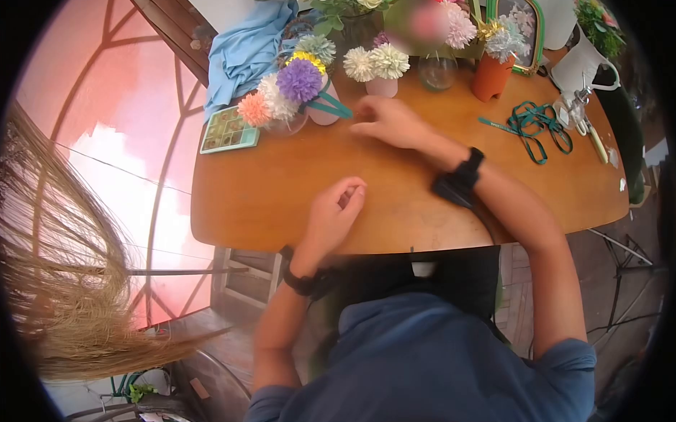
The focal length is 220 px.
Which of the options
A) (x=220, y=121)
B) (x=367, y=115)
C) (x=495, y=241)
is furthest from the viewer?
(x=220, y=121)

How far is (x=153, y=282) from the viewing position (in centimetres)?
77.2

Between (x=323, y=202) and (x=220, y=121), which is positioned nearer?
(x=323, y=202)

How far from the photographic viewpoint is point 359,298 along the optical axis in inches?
24.19

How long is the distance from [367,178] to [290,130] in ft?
0.599

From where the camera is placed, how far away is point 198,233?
1.514 ft

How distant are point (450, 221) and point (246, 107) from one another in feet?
1.284

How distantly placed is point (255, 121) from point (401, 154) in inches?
10.22

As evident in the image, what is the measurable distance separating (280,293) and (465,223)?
0.330 meters

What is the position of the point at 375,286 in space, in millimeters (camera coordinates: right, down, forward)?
(108, 215, 607)

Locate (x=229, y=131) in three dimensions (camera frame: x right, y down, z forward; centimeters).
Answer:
(-25.6, -18.9, 45.8)

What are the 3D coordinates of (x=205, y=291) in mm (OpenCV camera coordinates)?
(-927, 564, 1276)

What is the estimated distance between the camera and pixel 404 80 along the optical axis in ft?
1.305

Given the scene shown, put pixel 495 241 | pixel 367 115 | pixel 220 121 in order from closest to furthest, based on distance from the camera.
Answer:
pixel 495 241 → pixel 367 115 → pixel 220 121

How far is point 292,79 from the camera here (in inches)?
10.24

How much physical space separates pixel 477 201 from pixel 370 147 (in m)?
0.210

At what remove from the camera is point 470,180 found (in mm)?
264

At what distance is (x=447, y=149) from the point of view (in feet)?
0.858

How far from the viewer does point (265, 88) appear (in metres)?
0.341

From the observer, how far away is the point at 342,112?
31.3cm

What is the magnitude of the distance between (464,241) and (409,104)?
0.275 meters
